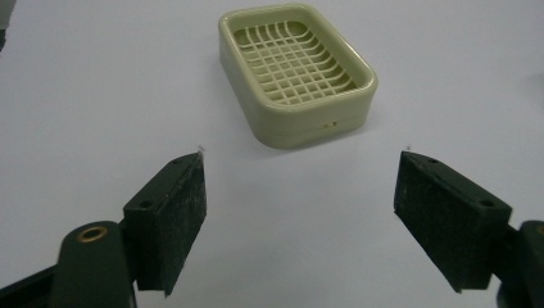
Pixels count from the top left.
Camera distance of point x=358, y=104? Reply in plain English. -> Roughly 17.9 cm.
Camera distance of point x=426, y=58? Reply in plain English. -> Roughly 25.2 cm.
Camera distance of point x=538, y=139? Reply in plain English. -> Roughly 19.9 cm.
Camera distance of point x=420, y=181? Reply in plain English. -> Roughly 8.6 cm.
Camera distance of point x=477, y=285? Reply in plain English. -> Roughly 7.0 cm.
